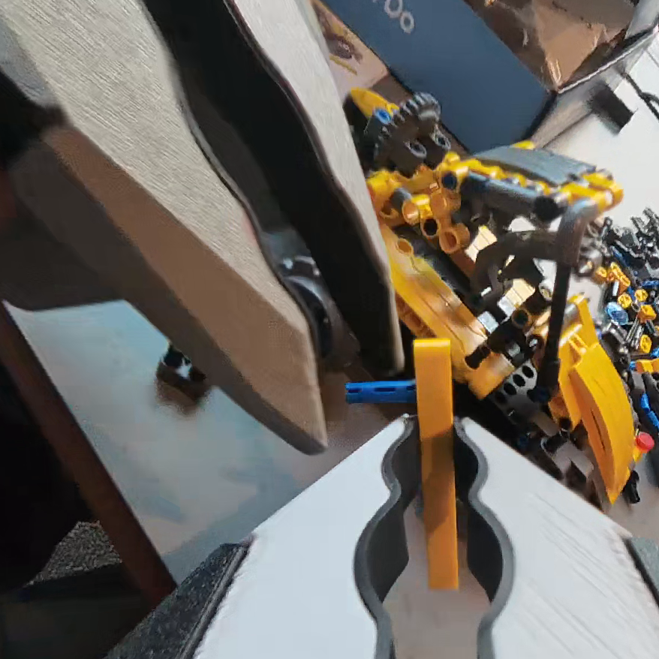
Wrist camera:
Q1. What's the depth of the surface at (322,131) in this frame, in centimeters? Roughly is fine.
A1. approximately 14 cm

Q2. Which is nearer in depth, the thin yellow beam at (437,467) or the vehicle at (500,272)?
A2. the thin yellow beam

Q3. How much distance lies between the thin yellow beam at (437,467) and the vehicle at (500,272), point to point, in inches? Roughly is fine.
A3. approximately 3 in

